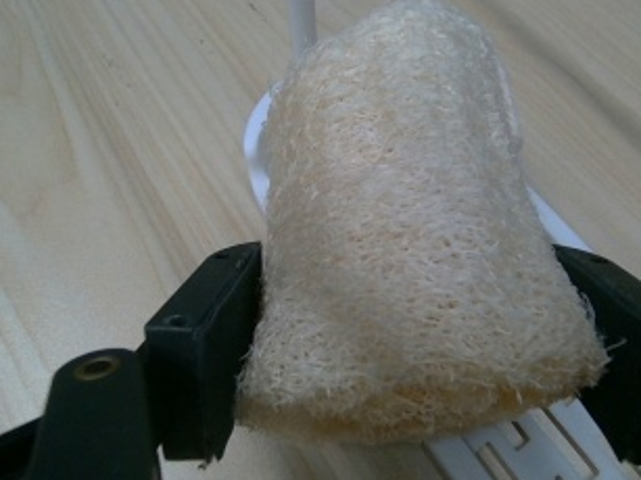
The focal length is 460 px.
Q1. Find the distance between point [616, 159] and the camera. I need it in mm.
A1. 151

Q2. I'd like to know how much farther point [619, 11] is than point [295, 291] from where the camera is. I need it in mm.
A2. 108

Q3. what is distance of point [552, 282] to the camera
I need it in mm.
A3. 69

Q4. For my depth test, please say which of point [234, 470] and point [264, 38] is the farther object.
A4. point [264, 38]

Q5. Kindly provide the distance between point [552, 282] and point [295, 291]. I need it in mm.
A5. 41

Q6. I'd like the distance from the camera to point [1, 220]. I need it in mm.
A6. 149

